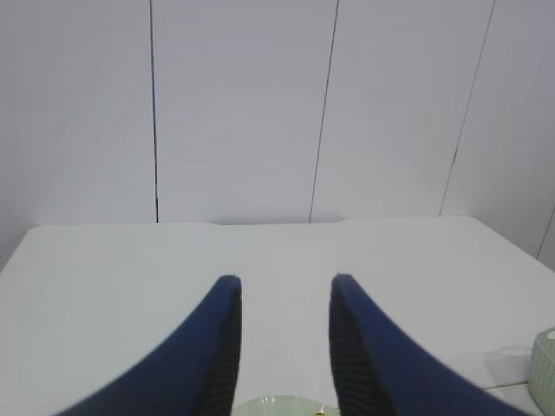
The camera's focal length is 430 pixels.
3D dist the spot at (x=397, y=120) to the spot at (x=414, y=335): 19.8 inches.
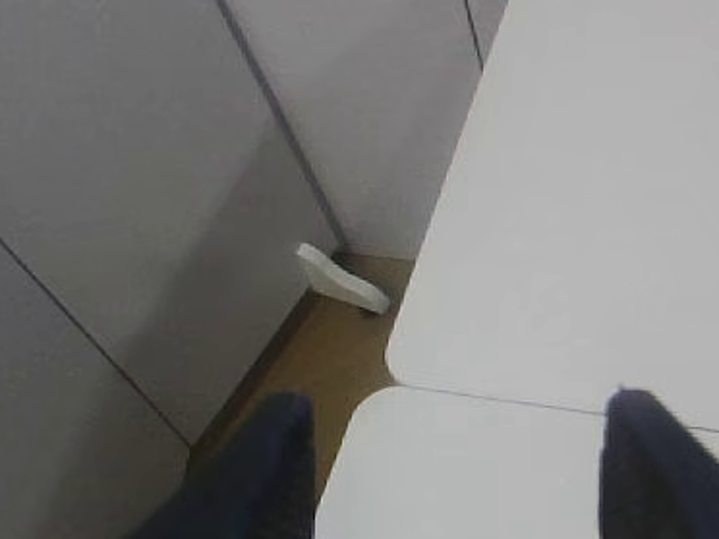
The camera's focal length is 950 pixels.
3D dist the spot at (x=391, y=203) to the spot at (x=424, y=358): 36.0 inches.
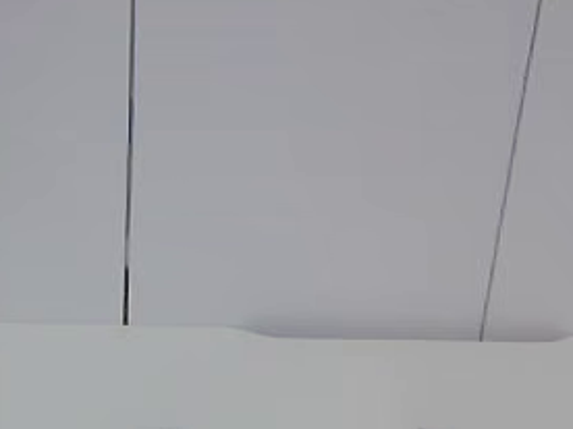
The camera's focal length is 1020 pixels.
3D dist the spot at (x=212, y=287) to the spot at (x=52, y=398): 8.9 inches.
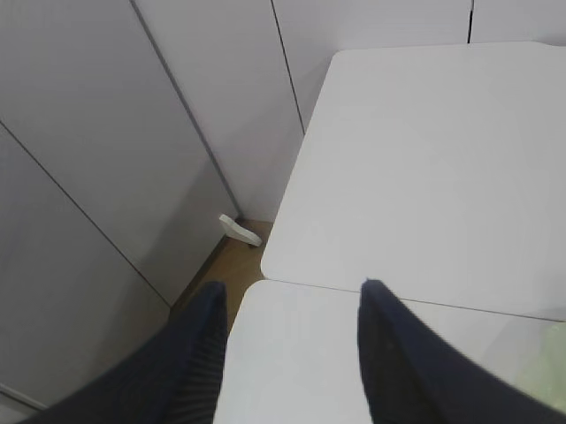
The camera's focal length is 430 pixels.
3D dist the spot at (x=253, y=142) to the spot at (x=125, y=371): 50.3 inches.
